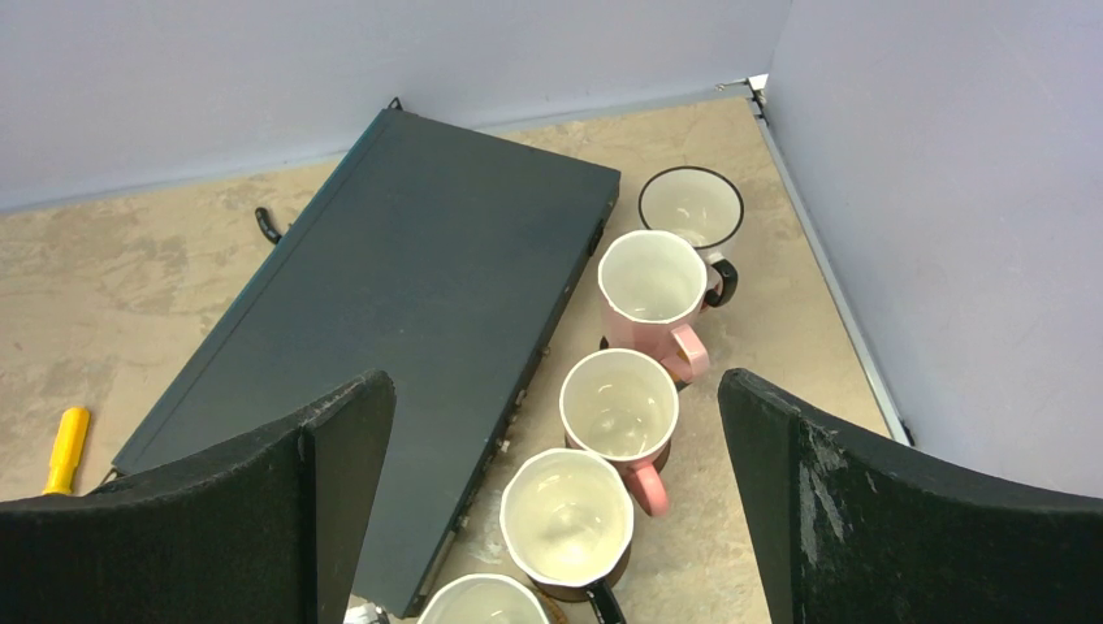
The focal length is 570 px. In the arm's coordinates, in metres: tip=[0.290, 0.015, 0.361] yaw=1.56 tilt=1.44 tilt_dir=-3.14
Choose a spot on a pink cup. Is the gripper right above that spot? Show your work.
Pink cup: pixel (653, 276)
Where the gripper would land: (604, 566)
Offset right in the image ≈ 0.050 m
Offset up in the image ≈ 0.203 m
Image right, in the arm's axes = (cos(yaw), sin(yaw)) = (cos(1.56), sin(1.56)) = (0.011, 1.000)
Image up, in the arm's axes = (-sin(yaw), cos(yaw)) = (-1.000, 0.011)
Move = offset right × image right + offset up × image up = 0.050 × (0.011, 1.000) + 0.203 × (-1.000, 0.011) = (-0.202, 0.052) m
Target = tip + move = (0.290, 0.015) + (-0.202, 0.052) = (0.088, 0.067) m
Distance to move = √((-0.202)² + 0.052²) = 0.209 m
Lined up (within 0.02 m)? 0.209 ≥ 0.02, so no
